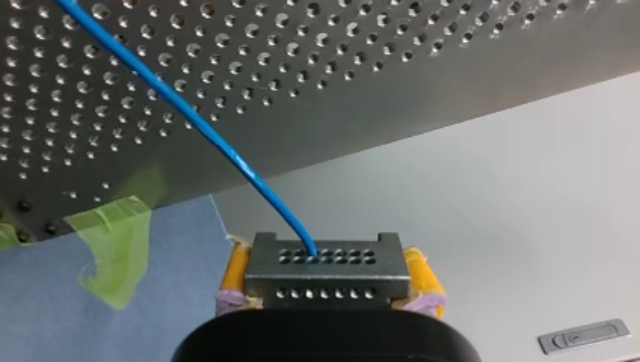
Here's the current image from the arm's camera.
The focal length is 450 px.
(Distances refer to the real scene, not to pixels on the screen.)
distance from the spot at pixel (92, 279) to the spot at pixel (2, 278) is roughly 9.0 inches
The distance from the camera to the spot at pixel (536, 131) comes out to 26.3 inches.
The camera is separated from the spot at pixel (64, 61) by 11.6 inches.
The distance from the camera to the spot at pixel (553, 153) is 26.6 inches.
A string stretched from the spot at pixel (64, 61) to the spot at pixel (370, 23) would measure 7.8 inches.
